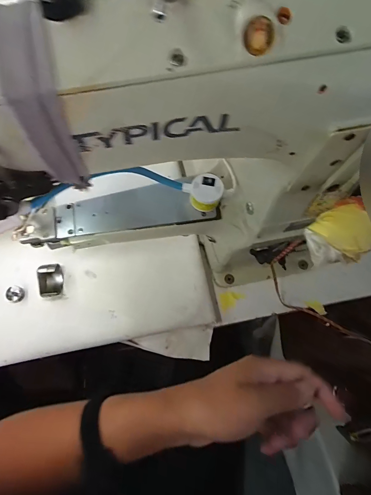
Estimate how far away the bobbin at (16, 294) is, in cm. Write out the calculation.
Edges: (4, 294), (25, 294)
Real size ≈ 3.1 cm
Size in the image = 25 - 4 = 21 px
Focal length ≈ 310 px
Depth = focal length · real size / size in the image = 310 · 3.1 / 21 = 45.8 cm
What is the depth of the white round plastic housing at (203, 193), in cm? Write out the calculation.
Edges: (190, 202), (222, 181)
Real size ≈ 4.5 cm
Size in the image = √((222 - 190)² + (202 - 181)²) = 38 px
Depth = focal length · real size / size in the image = 310 · 4.5 / 38 = 36.7 cm
